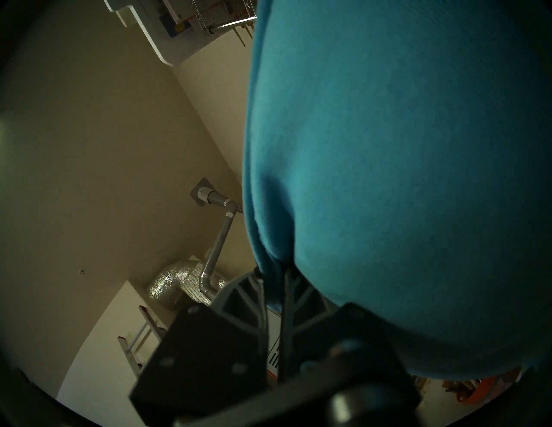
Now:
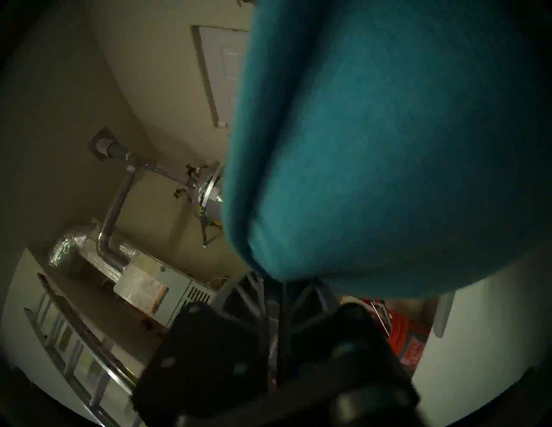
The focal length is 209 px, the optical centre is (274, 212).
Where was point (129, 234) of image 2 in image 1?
[224, 270]
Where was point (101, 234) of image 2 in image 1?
[204, 273]
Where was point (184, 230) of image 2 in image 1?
hidden
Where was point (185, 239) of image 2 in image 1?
hidden
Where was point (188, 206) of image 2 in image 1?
hidden
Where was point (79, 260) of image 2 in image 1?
[179, 293]
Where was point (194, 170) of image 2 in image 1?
hidden
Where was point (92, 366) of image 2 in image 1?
hidden
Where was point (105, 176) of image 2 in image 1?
[204, 219]
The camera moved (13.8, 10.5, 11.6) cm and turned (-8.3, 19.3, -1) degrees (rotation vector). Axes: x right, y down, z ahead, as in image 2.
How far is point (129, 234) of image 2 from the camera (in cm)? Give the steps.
Same point in image 1: (224, 270)
Lens distortion: too large to triangulate
Depth ≈ 221.4 cm
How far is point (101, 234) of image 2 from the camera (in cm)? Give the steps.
Same point in image 1: (204, 273)
Lens distortion: too large to triangulate
Depth ≈ 150.5 cm
